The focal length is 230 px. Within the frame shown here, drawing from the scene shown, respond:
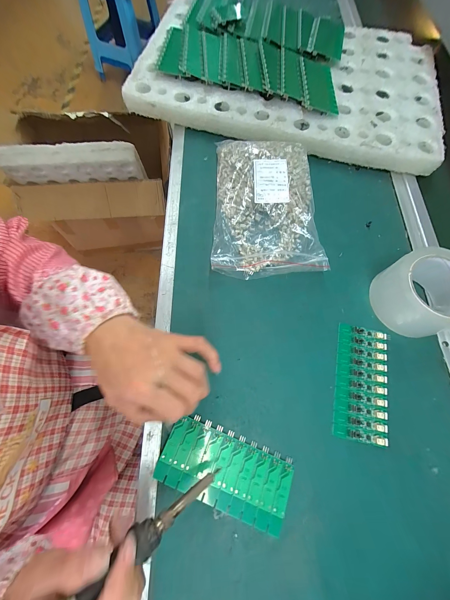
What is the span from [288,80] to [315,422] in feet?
1.831

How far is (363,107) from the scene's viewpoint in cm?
42.9

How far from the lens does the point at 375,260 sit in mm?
356

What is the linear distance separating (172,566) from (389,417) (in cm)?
28.0

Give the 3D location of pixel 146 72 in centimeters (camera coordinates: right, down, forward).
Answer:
(-14.4, -41.7, 42.6)

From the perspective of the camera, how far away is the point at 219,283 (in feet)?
1.068

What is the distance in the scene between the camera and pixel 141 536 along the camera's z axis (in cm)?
17.2

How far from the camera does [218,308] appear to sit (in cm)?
31.3

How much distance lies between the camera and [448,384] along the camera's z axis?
0.991 ft

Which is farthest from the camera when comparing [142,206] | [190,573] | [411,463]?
[142,206]

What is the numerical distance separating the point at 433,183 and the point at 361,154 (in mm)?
140

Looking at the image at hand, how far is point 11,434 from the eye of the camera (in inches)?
7.95

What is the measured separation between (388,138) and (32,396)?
628mm

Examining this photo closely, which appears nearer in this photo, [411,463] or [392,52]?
[411,463]

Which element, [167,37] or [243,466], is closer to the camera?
[243,466]

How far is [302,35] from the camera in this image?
1.617 feet

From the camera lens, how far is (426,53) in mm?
494

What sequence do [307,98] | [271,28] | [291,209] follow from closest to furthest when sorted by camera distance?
[291,209], [307,98], [271,28]

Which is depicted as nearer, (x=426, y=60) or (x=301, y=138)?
(x=301, y=138)

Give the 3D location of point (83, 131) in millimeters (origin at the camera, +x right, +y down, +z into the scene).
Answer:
(-529, -627, 867)

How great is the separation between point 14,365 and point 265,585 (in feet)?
1.043

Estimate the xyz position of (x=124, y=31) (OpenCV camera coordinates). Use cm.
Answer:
(-63.2, -169.6, 146.8)

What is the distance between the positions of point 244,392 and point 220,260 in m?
0.172
